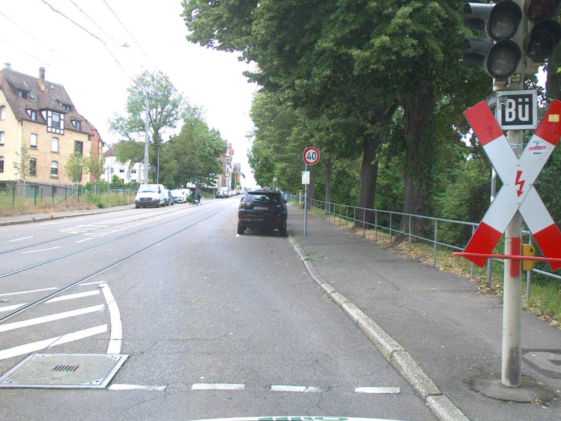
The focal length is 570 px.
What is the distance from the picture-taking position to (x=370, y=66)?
10.4 meters

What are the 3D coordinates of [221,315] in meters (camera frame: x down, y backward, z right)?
(1.25, -7.07, -0.74)

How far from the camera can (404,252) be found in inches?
535

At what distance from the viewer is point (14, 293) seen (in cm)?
823

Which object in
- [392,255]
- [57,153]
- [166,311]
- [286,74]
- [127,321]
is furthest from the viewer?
[57,153]

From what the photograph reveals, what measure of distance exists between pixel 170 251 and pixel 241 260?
239cm

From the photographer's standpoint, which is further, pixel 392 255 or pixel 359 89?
pixel 359 89

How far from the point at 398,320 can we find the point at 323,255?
7.34 metres

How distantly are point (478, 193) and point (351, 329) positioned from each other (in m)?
14.1

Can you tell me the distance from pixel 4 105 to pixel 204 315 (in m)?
71.6

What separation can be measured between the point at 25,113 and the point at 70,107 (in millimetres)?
9243

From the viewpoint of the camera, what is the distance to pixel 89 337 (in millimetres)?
5880

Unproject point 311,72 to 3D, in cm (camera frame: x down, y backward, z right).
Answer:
(-275, -1183, 64)

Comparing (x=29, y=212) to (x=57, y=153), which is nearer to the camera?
(x=29, y=212)

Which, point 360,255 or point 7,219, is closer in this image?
point 360,255

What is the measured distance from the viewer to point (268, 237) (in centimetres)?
1965

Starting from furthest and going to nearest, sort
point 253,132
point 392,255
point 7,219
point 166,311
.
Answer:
point 253,132
point 7,219
point 392,255
point 166,311

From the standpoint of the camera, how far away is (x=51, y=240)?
16631mm

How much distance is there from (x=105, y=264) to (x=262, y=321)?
597 cm

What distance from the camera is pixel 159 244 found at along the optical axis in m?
15.8

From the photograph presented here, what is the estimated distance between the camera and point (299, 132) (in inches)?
1290

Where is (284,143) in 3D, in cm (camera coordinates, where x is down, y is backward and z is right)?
(-385, -3428, 26)

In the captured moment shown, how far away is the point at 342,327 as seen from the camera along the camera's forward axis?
657 cm
